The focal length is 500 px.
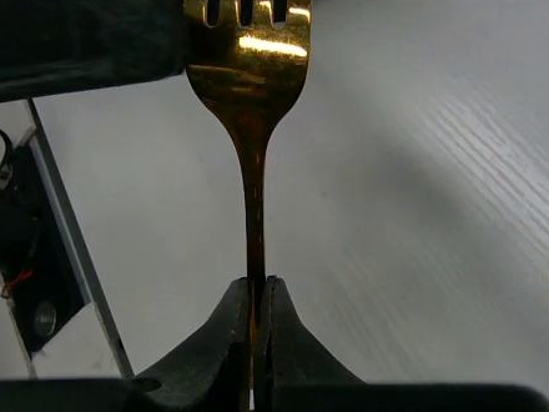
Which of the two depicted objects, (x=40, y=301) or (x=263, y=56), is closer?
(x=263, y=56)

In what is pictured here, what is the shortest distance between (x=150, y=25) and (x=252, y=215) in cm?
5.3

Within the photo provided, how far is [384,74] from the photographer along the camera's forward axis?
0.288 meters

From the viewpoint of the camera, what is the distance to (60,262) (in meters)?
0.407

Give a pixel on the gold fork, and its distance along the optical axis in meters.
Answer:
[251,60], 0.103 meters

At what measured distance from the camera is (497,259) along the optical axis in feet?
0.762

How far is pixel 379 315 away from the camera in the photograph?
0.257 m

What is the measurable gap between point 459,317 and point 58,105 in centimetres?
40.7

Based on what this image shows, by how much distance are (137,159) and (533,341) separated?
0.300 meters

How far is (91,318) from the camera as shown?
1.241ft

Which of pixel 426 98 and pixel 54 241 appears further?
pixel 54 241

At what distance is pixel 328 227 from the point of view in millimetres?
285

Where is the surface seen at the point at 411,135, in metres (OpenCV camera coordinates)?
(0.075, -0.038, 0.270)

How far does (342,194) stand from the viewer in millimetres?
285

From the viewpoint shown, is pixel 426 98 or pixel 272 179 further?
pixel 272 179

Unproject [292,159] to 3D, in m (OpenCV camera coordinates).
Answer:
(0.011, -0.029, 0.310)

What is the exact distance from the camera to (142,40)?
8.3 cm

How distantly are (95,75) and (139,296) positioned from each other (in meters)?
0.293
